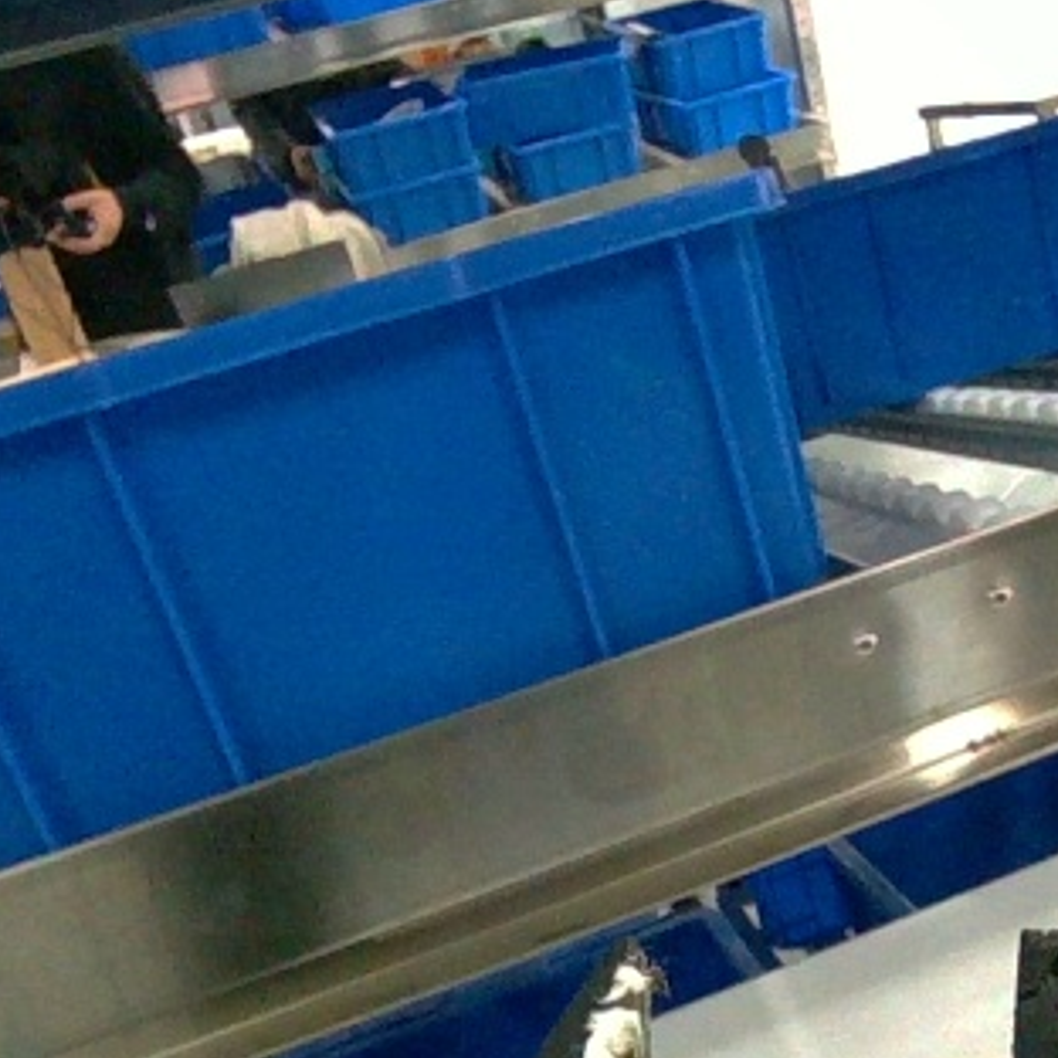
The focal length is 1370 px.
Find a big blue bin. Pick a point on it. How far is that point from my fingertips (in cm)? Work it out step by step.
Where the fingertips would meet: pixel (831, 984), depth ≈ 10.0 cm
Big blue bin: pixel (167, 574), depth ≈ 44.0 cm
Ahead = object depth − fingertip depth = 44.0 − 10.0 = 34.0 cm
Right of the fingertips ≈ -18.5 cm
Down from the fingertips ≈ -5.6 cm
Straight-line distance = √(ahead² + right² + down²) = √(34.0² + (-18.5)² + (-5.6)²) = 39.1 cm
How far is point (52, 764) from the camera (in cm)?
44.9
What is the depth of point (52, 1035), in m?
0.465
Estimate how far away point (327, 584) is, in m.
0.456
